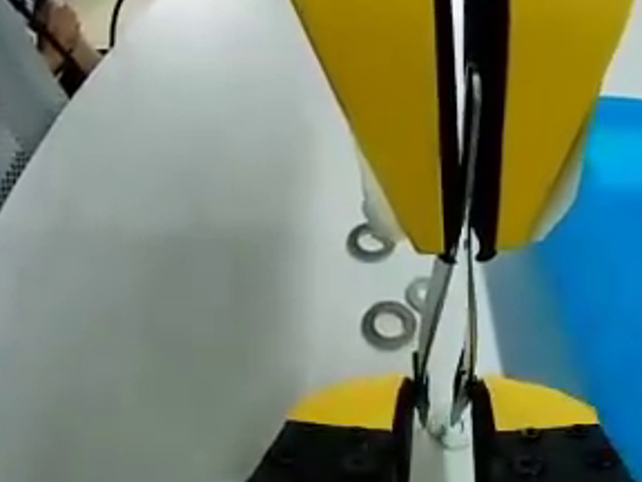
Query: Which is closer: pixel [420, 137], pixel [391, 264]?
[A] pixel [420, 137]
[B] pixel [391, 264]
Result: [A]
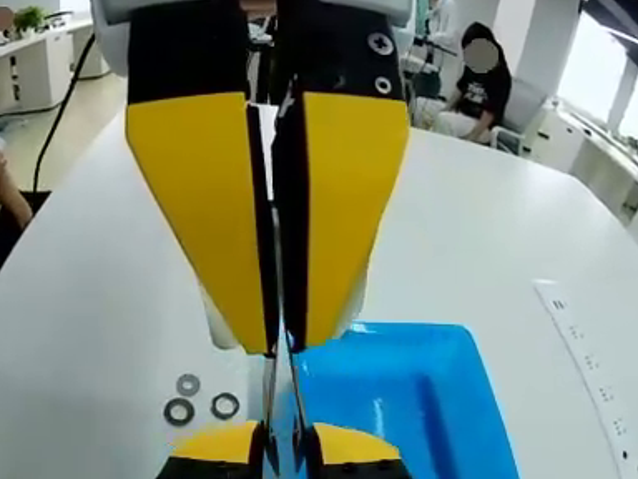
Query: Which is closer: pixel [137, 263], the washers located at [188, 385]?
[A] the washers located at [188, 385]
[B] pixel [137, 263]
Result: [A]
